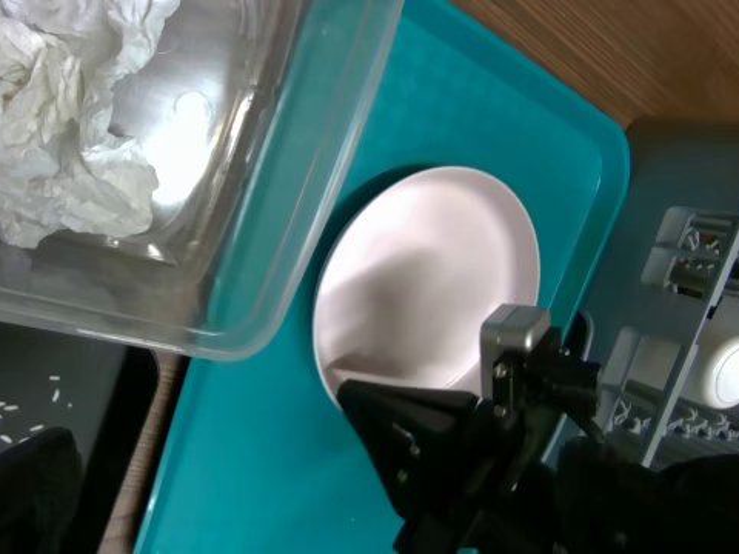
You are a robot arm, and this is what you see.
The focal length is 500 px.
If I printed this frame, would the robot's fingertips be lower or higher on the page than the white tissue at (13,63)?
lower
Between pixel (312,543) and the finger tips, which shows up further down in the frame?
pixel (312,543)
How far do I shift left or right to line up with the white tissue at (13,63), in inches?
left 4.2 inches
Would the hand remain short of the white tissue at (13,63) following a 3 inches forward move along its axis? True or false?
true
